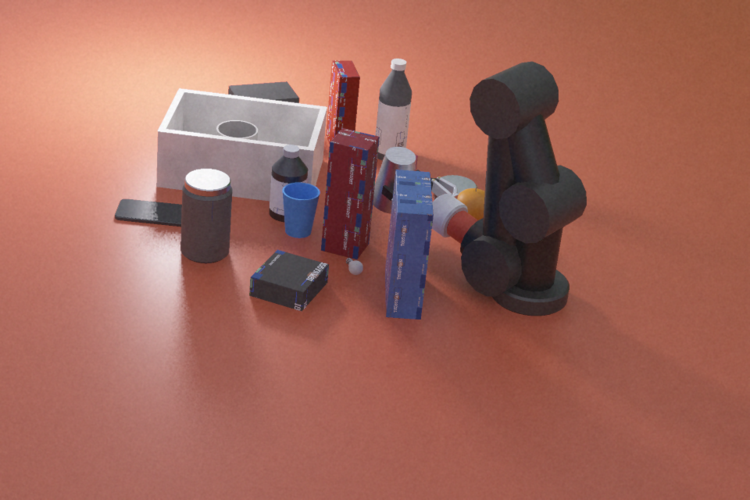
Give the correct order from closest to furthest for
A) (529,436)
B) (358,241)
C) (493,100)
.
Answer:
(529,436)
(493,100)
(358,241)

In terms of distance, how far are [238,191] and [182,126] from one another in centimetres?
23.8

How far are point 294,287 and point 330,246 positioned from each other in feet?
0.679

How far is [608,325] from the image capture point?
2.903 meters

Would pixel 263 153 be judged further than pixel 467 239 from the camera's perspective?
Yes

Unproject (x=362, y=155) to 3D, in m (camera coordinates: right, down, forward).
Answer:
(-0.021, -0.168, 2.919)

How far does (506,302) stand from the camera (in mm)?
2909

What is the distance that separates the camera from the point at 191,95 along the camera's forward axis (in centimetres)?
330.3

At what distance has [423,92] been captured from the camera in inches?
145.38

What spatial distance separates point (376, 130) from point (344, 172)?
1.437 ft

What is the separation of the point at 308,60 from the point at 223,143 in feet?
2.315

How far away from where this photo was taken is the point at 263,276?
2868 mm

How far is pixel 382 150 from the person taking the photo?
3372 mm

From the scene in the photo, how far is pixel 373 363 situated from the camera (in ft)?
8.966

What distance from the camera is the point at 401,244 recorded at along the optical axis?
109.78 inches

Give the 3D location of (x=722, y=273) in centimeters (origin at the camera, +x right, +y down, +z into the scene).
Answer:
(65.2, 4.5, 309.8)

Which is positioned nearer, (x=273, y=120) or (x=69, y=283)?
(x=69, y=283)

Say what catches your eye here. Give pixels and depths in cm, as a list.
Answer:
- box (408, 244): 278.8 cm
- cup (299, 208): 303.4 cm
